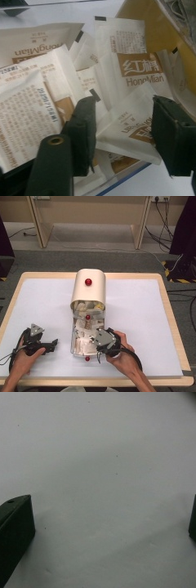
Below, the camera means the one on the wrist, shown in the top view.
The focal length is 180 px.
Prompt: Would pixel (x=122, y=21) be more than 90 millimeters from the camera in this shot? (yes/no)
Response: yes

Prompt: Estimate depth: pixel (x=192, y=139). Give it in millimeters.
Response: About 67 millimeters from the camera.

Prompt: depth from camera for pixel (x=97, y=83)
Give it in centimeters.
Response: Approximately 12.7 centimeters.

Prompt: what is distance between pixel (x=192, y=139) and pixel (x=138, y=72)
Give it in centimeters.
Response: Straight line: 8.3 centimeters.

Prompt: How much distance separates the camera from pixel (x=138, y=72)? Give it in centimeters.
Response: Roughly 14.2 centimeters.

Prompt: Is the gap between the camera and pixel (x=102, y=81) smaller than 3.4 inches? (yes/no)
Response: no

